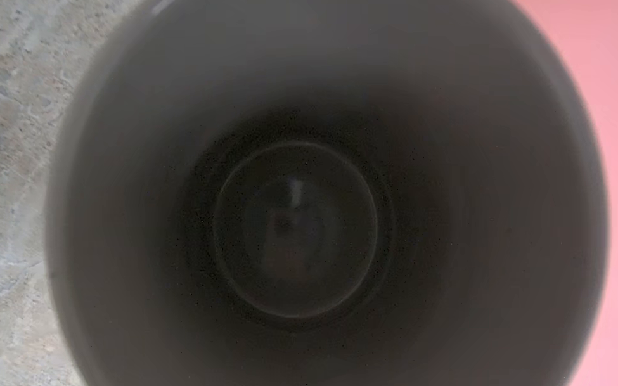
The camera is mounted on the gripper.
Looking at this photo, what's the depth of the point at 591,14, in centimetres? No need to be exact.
18 cm.
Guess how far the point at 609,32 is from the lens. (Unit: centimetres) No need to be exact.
18 cm.
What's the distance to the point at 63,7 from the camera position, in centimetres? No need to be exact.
17 cm.
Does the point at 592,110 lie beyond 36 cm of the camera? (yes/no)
No.
